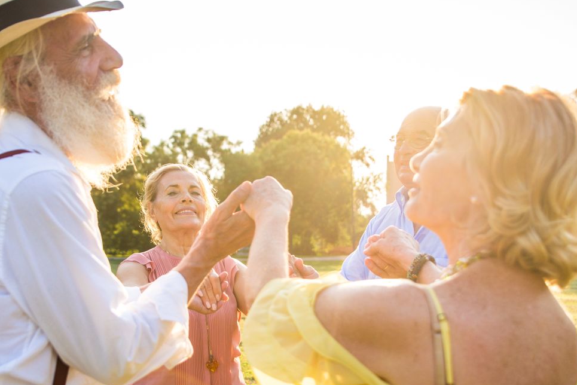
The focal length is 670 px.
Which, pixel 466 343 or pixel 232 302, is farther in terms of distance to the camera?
pixel 232 302

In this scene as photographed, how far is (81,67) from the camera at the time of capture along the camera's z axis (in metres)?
2.28

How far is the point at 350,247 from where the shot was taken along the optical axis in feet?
176

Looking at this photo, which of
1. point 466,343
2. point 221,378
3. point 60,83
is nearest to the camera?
point 466,343

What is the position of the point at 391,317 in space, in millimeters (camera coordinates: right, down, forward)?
(251, 304, 1606)

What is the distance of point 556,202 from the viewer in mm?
1678

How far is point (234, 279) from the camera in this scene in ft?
11.8

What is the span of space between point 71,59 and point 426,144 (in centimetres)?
225

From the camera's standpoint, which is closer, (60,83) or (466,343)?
(466,343)

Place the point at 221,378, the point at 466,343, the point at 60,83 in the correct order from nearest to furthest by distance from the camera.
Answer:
the point at 466,343, the point at 60,83, the point at 221,378

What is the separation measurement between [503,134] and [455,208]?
0.76ft

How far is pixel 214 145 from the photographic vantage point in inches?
2044

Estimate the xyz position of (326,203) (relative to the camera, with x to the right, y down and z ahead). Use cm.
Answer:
(270, 87, 4815)

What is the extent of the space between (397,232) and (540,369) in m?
1.17

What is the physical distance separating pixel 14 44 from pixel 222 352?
6.01 feet

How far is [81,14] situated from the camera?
2288 mm

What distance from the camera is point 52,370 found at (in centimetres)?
185

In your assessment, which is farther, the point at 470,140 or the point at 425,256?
the point at 425,256

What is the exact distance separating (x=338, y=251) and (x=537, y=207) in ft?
166

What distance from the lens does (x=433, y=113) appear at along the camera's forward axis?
395 centimetres

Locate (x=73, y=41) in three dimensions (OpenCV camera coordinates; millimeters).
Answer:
(-717, -499, 2276)

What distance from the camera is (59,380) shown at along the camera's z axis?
6.09 ft

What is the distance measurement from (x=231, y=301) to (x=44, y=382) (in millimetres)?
1712
